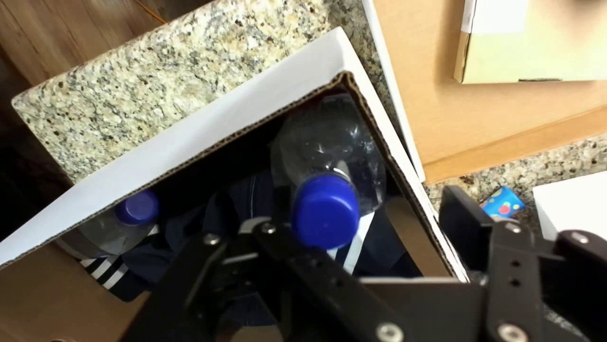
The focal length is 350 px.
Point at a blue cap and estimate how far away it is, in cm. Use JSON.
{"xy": [135, 210], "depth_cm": 28.2}
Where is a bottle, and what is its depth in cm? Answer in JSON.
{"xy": [116, 229], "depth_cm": 30.0}
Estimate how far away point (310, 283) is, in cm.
8.7
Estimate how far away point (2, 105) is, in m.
1.382
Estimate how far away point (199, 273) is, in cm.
9.6
